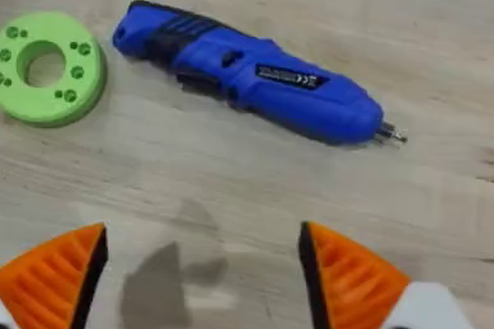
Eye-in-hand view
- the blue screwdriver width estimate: 2.0 inches
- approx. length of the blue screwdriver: 8.7 inches
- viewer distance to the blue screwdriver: 12.8 inches
